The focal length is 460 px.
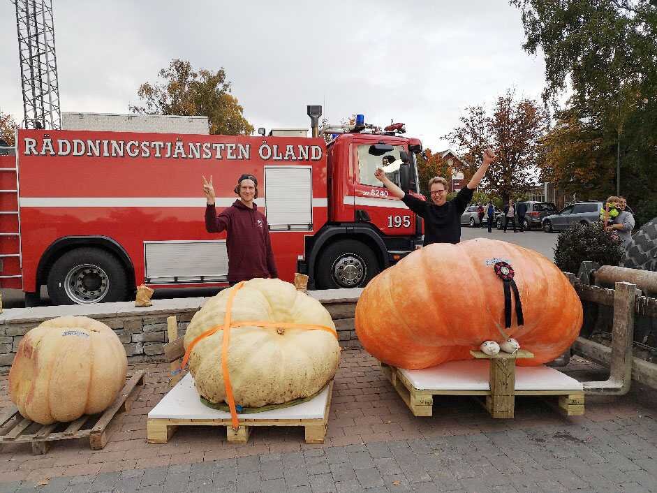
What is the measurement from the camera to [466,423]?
3379 mm

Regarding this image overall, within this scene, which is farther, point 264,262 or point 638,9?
point 638,9

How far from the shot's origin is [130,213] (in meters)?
6.67

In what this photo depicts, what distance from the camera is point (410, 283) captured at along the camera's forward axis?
10.8 ft

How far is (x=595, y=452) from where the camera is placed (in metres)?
2.92

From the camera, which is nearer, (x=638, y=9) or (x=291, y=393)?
(x=291, y=393)

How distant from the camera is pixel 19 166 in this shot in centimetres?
630

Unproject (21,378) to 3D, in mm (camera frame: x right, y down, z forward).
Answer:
(-2082, 899, 3146)

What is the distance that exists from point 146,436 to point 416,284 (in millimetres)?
2175

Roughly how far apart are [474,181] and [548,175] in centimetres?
3204

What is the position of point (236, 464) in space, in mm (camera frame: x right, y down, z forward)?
(-562, 1331, 2826)

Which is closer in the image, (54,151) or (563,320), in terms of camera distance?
(563,320)

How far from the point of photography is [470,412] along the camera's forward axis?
3566 mm

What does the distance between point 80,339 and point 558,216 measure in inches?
1000

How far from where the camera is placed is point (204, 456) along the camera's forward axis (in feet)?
9.65

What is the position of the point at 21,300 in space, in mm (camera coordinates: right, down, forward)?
(-5341, 941, 8055)

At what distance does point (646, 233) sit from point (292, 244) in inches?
179

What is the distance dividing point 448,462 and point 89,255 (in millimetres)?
5717

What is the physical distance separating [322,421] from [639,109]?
58.3 ft

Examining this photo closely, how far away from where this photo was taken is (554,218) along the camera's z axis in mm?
24562

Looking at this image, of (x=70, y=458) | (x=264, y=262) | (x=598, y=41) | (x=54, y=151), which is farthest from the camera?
(x=598, y=41)

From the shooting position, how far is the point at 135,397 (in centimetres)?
388

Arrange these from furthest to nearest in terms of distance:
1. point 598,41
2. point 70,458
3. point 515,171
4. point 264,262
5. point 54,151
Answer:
1. point 515,171
2. point 598,41
3. point 54,151
4. point 264,262
5. point 70,458
